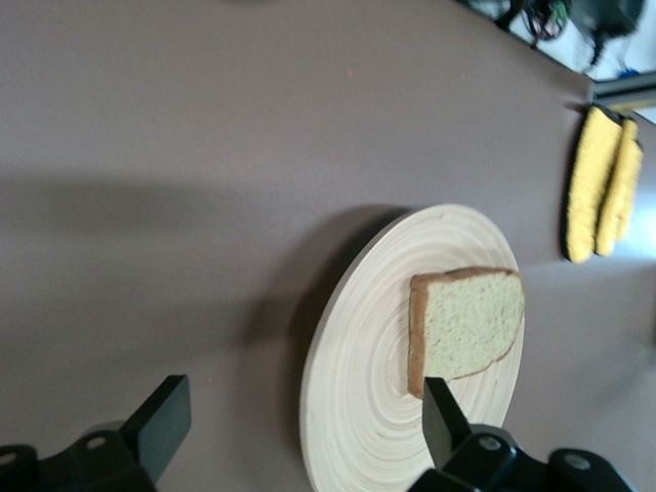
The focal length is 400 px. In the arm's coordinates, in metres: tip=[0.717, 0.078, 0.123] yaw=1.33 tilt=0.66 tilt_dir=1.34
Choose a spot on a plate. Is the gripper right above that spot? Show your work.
Plate: pixel (363, 443)
Spot straight below the gripper: (200, 333)
Offset right in the image ≈ 0.130 m
Offset up in the image ≈ -0.119 m
Image right, in the arm's axes = (cos(yaw), sin(yaw)) = (cos(1.33), sin(1.33)) = (0.238, 0.971)
Image up, in the arm's axes = (-sin(yaw), cos(yaw)) = (-0.971, 0.238)
Move = offset right × image right + offset up × image up = 0.130 × (0.238, 0.971) + (-0.119) × (-0.971, 0.238) = (0.146, 0.098) m
Target = tip + move = (0.717, 0.078) + (0.146, 0.098) = (0.863, 0.176) m
Length of the move = √(0.146² + 0.098²) = 0.176 m
Lined up (within 0.02 m)? 0.176 ≥ 0.02, so no
